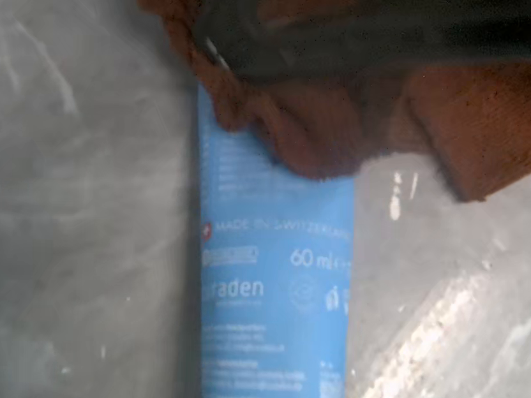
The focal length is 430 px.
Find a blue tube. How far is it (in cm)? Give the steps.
Location: (274, 219)
Endpoints: (201, 352), (344, 353)
Size in the image = √((344 − 201)² + (353 − 352)²) = 143 px
True size ≈ 3.2 cm
Distance from the camera = focal length × true size / size in the image = 430 × 3.2 / 143 = 9.6 cm
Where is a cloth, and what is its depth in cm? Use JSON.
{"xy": [427, 115], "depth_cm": 11.0}
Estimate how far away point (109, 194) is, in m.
0.107
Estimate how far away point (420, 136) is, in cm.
11.5
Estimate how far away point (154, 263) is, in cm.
10.6
